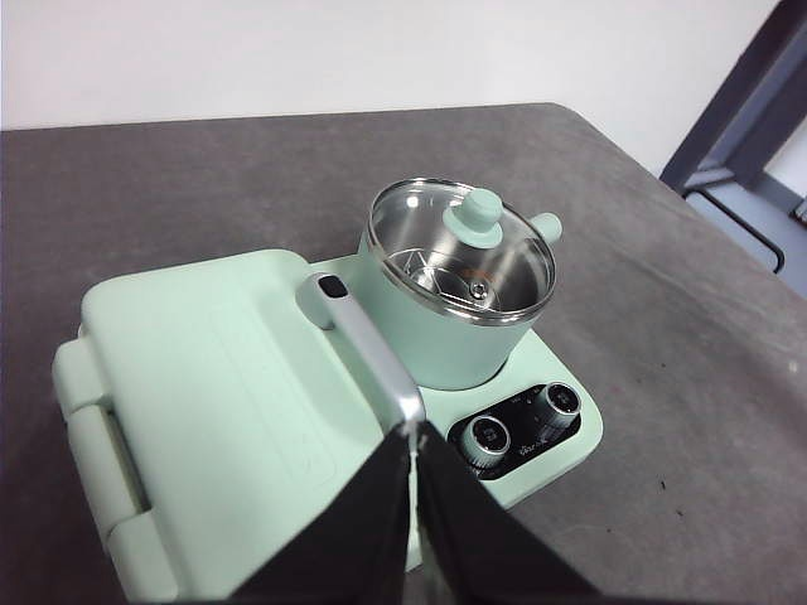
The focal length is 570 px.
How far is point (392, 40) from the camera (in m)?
0.785
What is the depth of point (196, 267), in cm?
42.4
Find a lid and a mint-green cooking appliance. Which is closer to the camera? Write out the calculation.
Lid: pixel (449, 245), depth: about 44.5 cm
Mint-green cooking appliance: pixel (222, 416), depth: about 35.0 cm
Compare the depths: 35.0 < 44.5
Closer to the camera: mint-green cooking appliance
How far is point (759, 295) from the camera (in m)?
0.821
